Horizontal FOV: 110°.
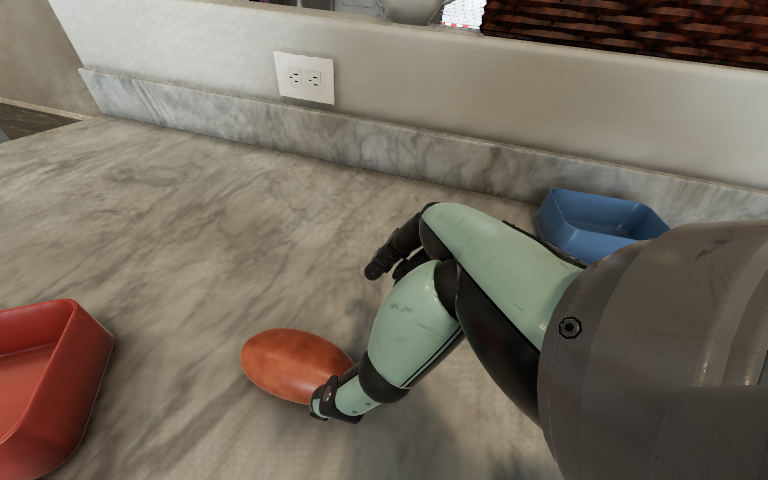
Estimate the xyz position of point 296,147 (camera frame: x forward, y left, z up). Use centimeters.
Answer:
(59.9, 19.2, 20.3)

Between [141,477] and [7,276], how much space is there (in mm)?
314

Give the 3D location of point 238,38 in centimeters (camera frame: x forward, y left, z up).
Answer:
(51.0, 27.2, 37.6)

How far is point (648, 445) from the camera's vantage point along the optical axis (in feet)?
0.107

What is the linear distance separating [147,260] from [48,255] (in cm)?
12.0

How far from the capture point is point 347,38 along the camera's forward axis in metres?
0.463

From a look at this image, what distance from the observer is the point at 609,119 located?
435mm

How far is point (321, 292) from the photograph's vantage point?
338mm

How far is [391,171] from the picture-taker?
573 mm

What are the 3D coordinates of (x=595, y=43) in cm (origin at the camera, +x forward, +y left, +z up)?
(41.6, -32.2, 29.9)

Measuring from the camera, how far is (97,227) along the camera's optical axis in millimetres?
390

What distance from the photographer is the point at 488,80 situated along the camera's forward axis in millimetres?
446

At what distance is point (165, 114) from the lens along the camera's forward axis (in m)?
0.639

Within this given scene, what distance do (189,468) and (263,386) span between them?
7.1 cm

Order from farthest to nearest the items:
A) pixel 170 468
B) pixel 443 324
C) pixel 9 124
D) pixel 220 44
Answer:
pixel 9 124 → pixel 220 44 → pixel 170 468 → pixel 443 324

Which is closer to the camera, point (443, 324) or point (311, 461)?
point (443, 324)

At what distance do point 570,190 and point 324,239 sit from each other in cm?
41.9

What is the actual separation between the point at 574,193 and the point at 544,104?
157 millimetres

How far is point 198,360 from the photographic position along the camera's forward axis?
10.48 inches

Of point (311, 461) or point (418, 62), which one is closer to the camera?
point (311, 461)

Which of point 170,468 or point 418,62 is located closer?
point 170,468

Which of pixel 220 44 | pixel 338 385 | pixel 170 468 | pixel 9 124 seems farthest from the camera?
pixel 9 124

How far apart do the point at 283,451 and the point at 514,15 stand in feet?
2.049
